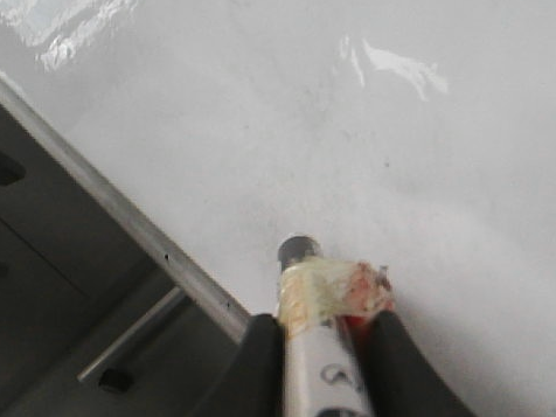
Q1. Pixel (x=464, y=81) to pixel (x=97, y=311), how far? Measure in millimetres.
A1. 1382 mm

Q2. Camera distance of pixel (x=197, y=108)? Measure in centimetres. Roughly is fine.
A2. 36 cm

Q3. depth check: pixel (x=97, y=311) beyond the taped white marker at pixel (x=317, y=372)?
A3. Yes

